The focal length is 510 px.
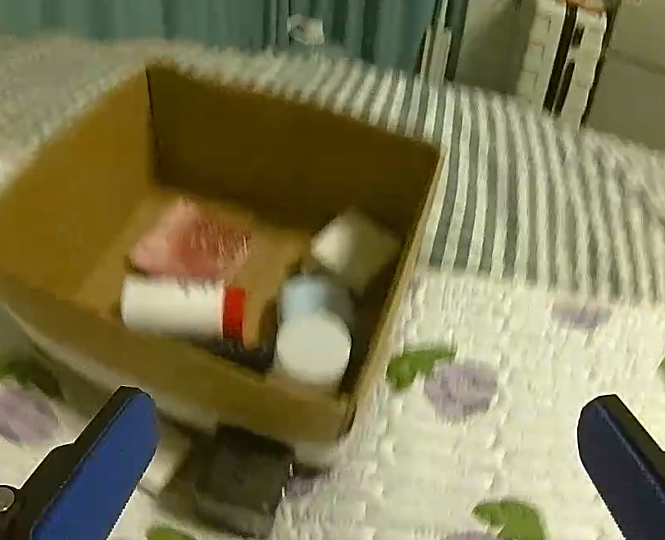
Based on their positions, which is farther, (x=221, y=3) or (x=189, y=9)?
(x=221, y=3)

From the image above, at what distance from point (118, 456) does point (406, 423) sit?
0.228 metres

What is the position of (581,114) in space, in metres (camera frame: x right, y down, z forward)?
(0.899, -0.562, 1.615)

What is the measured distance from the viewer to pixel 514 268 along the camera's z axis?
14.53 inches

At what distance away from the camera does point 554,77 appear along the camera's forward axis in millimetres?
1561

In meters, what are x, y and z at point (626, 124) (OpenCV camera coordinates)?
(1.080, -0.535, 1.590)

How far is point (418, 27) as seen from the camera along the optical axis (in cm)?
205.8

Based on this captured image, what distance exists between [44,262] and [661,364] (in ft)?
1.406

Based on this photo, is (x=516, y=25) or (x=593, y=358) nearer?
(x=593, y=358)

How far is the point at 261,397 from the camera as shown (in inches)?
7.87

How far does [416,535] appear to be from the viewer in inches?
9.46

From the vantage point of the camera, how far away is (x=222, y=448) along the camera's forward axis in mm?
229

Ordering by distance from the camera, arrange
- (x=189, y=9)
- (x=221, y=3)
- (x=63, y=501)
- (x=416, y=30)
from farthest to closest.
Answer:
(x=416, y=30) → (x=221, y=3) → (x=189, y=9) → (x=63, y=501)

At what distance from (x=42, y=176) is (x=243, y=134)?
0.144 meters

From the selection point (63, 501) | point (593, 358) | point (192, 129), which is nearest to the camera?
point (63, 501)

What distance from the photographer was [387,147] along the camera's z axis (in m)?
0.314

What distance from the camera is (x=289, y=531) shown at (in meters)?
0.247

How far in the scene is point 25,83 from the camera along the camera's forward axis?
0.518m

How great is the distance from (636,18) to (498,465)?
1.720m

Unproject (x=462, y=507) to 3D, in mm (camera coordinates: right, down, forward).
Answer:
(69, 131, 249)

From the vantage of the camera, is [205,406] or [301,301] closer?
[205,406]

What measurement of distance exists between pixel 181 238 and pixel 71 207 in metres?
0.085

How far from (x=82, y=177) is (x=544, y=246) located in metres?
0.351
